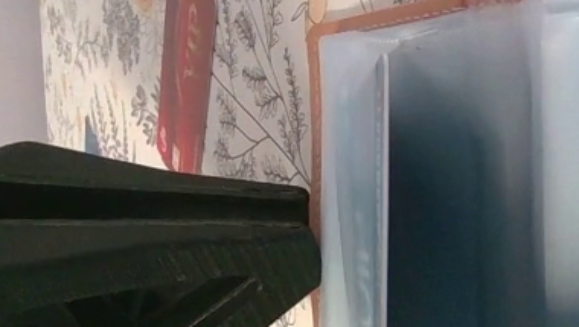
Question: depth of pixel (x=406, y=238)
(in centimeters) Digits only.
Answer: 11.6

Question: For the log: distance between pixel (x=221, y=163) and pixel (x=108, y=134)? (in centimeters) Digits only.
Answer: 18.6

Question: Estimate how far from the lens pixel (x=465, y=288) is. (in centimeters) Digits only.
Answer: 10.0

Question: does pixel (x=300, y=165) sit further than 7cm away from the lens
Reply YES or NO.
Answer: YES

